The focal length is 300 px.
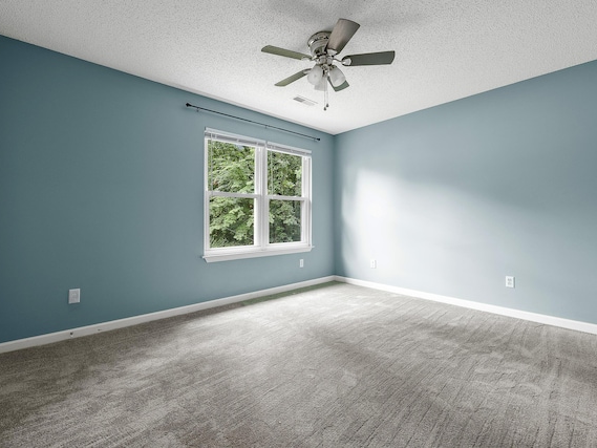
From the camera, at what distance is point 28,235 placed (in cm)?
244

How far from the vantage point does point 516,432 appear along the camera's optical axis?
160 centimetres

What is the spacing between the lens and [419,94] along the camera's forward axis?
3684mm

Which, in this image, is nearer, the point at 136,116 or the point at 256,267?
the point at 136,116

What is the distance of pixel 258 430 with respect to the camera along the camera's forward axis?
155 cm

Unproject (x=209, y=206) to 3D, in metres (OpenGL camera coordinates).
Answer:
(-1.12, 0.22, -3.67)

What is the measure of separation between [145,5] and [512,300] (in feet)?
14.8

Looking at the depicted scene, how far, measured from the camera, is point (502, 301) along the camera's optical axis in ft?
11.7

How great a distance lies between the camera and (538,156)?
3294 millimetres

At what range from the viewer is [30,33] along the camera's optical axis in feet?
7.59

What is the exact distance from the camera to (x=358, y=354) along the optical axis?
2.47 metres

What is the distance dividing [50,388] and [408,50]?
3770 millimetres

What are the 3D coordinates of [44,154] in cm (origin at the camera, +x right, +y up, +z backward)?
(-223, 61, -251)

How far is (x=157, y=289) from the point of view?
3196mm

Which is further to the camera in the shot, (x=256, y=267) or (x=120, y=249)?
(x=256, y=267)

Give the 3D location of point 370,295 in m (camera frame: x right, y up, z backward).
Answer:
(1.04, -1.04, -4.35)

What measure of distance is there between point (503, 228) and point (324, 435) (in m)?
3.19

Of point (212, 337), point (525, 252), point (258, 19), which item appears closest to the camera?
point (258, 19)

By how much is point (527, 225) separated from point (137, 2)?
4182 millimetres

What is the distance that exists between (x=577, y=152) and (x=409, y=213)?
6.03ft

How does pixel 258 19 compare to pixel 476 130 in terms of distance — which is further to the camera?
pixel 476 130

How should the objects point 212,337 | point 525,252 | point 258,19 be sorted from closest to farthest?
point 258,19
point 212,337
point 525,252

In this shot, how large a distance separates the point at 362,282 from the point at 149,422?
384cm
